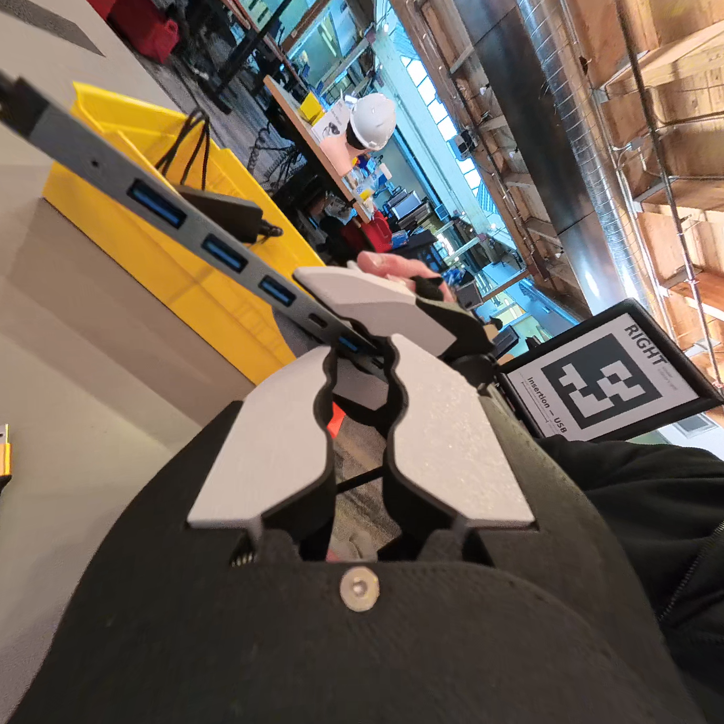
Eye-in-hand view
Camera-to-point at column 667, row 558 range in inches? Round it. ~10 in
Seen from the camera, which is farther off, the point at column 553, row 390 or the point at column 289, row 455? the point at column 553, row 390
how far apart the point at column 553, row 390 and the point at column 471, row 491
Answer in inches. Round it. ~30 in
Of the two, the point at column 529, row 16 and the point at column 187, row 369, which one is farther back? the point at column 529, row 16
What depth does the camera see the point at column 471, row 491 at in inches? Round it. ~3 in
